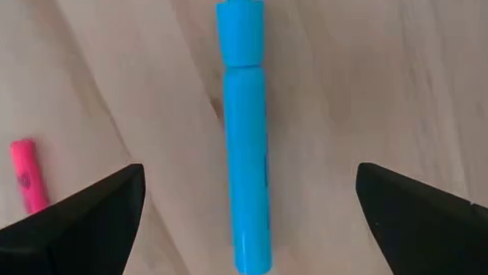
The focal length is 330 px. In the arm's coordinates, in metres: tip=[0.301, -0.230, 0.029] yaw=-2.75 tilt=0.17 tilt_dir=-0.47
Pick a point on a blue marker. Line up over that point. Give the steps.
Blue marker: at (244, 131)
Spot straight below the gripper: (257, 155)
Offset right in the image ≈ -0.005 m
Offset up in the image ≈ 0.011 m
Image right, in the arm's axes = (cos(yaw), sin(yaw)) = (cos(-2.75), sin(-2.75)) = (-0.924, -0.382)
Image up, in the arm's axes = (-sin(yaw), cos(yaw)) = (0.382, -0.924)
Move = offset right × image right + offset up × image up = -0.005 × (-0.924, -0.382) + 0.011 × (0.382, -0.924) = (0.009, -0.008) m
New position = tip + move = (0.301, -0.230) + (0.009, -0.008) = (0.310, -0.238) m
Distance to move = √(0.009² + (-0.008)²) = 0.012 m
Lined up before moving (within 0.02 m)? 0.012 < 0.02, so yes
